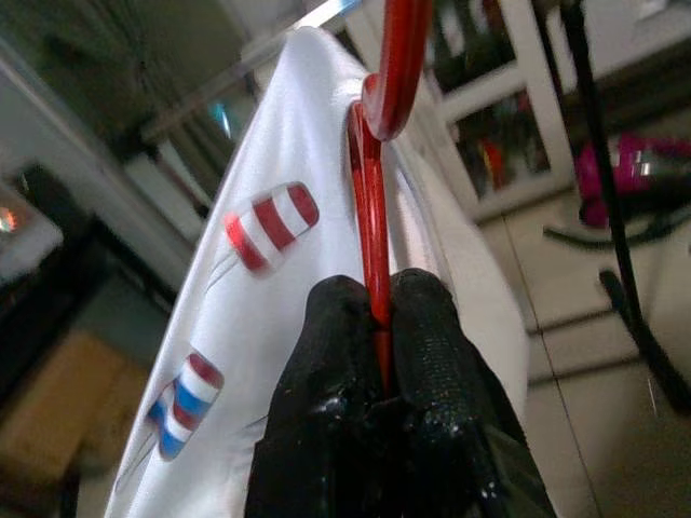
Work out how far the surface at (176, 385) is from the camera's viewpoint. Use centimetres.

20.8 centimetres.

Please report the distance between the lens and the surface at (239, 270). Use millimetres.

207 millimetres.

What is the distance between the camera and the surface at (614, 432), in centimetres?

84.0 centimetres.

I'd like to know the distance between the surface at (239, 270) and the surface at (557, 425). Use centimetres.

91.7 centimetres.

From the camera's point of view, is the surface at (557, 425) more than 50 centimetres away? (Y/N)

Y.

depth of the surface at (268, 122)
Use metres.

0.197 metres.

